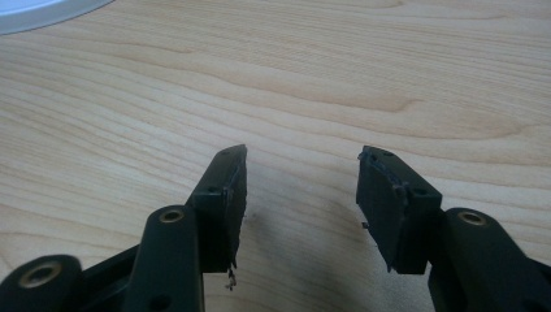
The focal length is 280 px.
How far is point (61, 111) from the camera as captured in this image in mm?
153

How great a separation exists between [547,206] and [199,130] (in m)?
0.156

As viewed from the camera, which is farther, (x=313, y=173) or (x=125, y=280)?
(x=313, y=173)

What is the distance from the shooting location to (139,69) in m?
0.170

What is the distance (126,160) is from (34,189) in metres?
0.041

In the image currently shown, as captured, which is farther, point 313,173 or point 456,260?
point 313,173

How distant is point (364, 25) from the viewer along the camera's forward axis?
188 millimetres

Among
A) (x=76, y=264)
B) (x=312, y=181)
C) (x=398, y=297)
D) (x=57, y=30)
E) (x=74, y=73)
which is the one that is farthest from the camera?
(x=57, y=30)

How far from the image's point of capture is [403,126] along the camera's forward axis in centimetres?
14.0

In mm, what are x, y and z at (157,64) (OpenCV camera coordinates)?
(-72, -56, 172)

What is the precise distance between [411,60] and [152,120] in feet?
0.495

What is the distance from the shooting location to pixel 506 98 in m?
0.148

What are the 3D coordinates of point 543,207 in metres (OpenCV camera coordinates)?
(0.110, 0.021, 0.115)

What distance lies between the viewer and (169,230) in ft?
0.204

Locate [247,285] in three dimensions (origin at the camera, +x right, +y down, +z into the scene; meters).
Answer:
(-0.010, 0.047, 0.102)

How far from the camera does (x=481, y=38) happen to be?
6.95 inches

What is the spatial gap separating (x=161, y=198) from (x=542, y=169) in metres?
0.168

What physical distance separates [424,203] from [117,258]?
0.073 meters

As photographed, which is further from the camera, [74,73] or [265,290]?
[74,73]

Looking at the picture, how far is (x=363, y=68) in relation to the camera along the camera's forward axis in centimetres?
16.4

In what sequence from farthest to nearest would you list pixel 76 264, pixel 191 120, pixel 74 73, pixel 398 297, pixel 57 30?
pixel 57 30 > pixel 74 73 > pixel 191 120 > pixel 398 297 > pixel 76 264

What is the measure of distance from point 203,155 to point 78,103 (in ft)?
0.274

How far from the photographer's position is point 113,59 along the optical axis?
0.579ft
